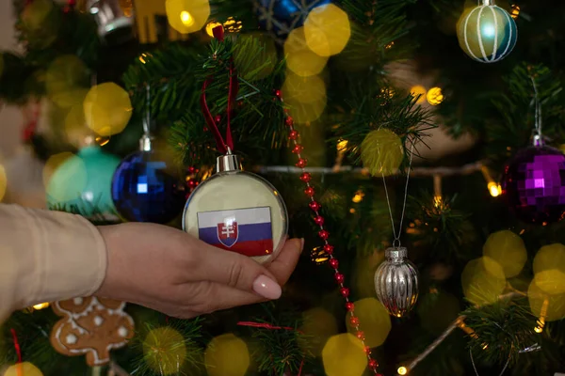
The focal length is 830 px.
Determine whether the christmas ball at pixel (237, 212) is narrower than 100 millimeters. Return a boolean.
true
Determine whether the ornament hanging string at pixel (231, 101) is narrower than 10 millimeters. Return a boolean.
false
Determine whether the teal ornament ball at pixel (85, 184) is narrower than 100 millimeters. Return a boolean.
true
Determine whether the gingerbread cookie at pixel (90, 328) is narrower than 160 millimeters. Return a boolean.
true
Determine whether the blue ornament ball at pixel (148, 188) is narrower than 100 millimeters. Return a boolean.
true
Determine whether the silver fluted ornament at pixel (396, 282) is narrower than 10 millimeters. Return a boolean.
false
